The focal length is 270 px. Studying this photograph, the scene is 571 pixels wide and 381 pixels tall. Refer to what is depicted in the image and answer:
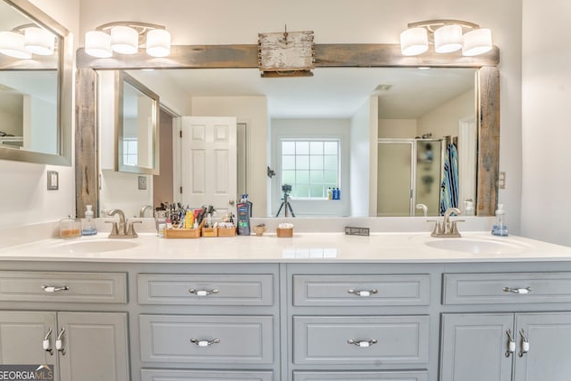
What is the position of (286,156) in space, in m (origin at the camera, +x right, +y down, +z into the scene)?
(0.01, -0.22, 1.72)

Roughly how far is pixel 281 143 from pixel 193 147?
0.57 m

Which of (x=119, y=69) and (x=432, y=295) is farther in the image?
(x=119, y=69)

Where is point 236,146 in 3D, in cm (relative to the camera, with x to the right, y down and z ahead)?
(-31, -28, 171)

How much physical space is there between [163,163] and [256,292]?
1.08m

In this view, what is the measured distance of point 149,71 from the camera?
1.69 m

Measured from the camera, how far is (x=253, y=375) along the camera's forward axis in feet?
3.73

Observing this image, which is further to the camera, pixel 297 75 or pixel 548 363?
pixel 297 75

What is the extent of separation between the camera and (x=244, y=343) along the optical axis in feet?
3.68

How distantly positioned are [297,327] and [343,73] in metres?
1.45

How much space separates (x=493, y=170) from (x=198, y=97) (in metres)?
1.91

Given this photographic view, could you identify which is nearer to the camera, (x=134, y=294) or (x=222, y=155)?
(x=134, y=294)

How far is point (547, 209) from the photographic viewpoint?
150 cm

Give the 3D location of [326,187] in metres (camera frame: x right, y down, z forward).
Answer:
(0.26, -0.02, 1.71)

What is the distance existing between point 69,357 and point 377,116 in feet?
6.52

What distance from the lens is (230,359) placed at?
113 cm

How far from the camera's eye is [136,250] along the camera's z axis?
1.26 metres

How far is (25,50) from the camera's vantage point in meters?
1.34

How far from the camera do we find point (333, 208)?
1712 millimetres

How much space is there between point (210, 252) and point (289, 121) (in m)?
0.94

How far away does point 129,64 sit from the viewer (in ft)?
5.44
